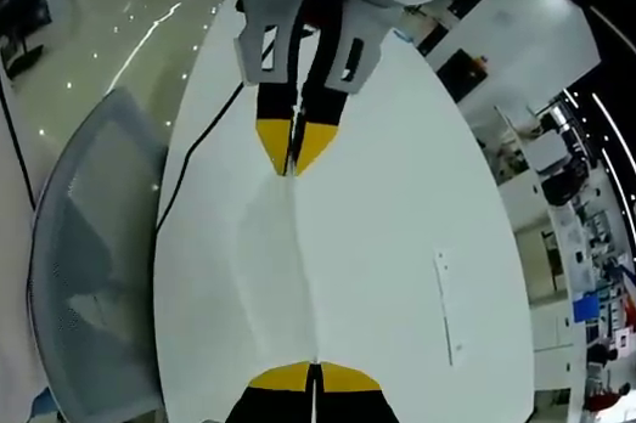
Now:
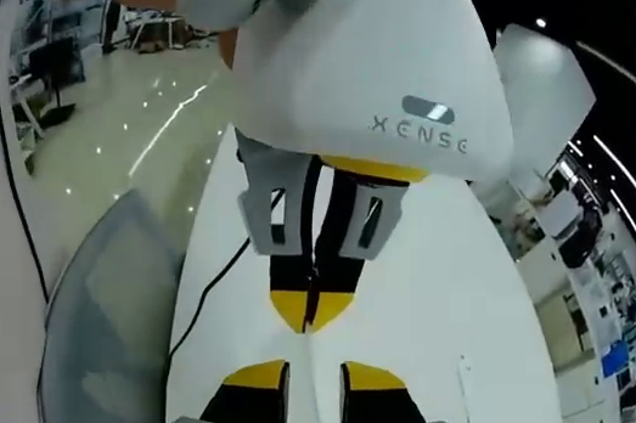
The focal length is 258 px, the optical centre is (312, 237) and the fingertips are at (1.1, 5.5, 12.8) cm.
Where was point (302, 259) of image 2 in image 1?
[288, 88]
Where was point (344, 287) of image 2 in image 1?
[328, 120]
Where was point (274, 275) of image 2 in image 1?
[261, 104]
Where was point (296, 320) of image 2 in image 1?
[279, 154]
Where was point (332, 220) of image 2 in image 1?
[319, 59]
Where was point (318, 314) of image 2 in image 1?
[302, 149]
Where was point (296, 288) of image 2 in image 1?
[281, 117]
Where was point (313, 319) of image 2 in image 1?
[297, 154]
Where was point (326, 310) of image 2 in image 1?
[310, 145]
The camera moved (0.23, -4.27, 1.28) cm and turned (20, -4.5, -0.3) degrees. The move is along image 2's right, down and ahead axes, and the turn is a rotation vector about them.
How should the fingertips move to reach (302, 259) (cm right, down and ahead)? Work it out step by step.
In image 1: (288, 88)
Lens distortion: too large to triangulate
Depth: about 13.7 cm
Right of the camera = (x - centre x) * depth / focal length = (302 - 312) * 13.7 / 258 = -0.5 cm
Down from the camera = (y - centre y) * depth / focal length = (259 - 237) * 13.7 / 258 = 1.2 cm
Offset = (right, down, depth) - fingertips = (-0.5, 1.2, 13.7) - (1.1, 5.5, 12.8) = (-1.6, -4.3, 0.9) cm
Is that point where the fingertips would close? no
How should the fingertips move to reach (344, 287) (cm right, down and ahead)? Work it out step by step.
In image 1: (328, 120)
Lens distortion: too large to triangulate
Depth: about 14.5 cm
Right of the camera = (x - centre x) * depth / focal length = (344 - 312) * 14.5 / 258 = 1.8 cm
Down from the camera = (y - centre y) * depth / focal length = (287 - 237) * 14.5 / 258 = 2.8 cm
Offset = (right, down, depth) - fingertips = (1.8, 2.8, 14.5) - (1.1, 5.5, 12.8) = (0.7, -2.7, 1.7) cm
Is that point where the fingertips would close? no
